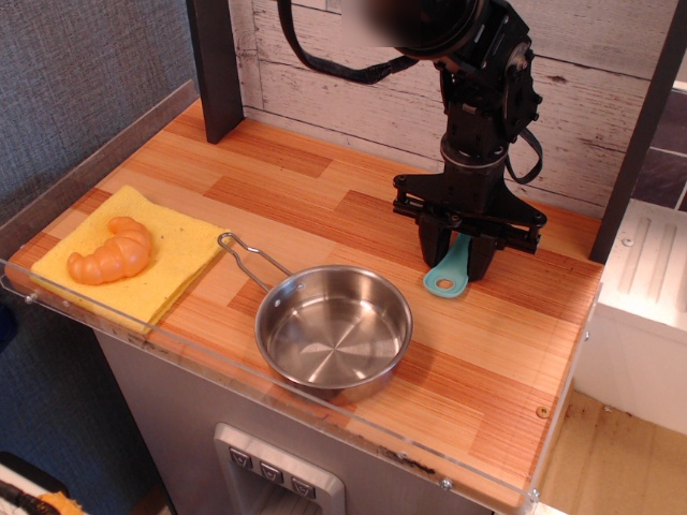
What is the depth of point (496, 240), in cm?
42.4
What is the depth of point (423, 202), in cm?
44.5
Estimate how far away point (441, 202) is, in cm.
42.8
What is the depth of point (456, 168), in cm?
40.0
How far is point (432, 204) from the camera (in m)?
0.442
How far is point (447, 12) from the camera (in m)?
0.271
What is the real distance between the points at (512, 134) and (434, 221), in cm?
8.8
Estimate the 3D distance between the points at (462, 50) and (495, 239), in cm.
15.4
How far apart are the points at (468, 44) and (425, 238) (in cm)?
17.2
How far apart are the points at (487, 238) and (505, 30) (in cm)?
14.9
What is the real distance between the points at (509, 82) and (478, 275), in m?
0.159
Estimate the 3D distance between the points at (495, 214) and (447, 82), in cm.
9.4
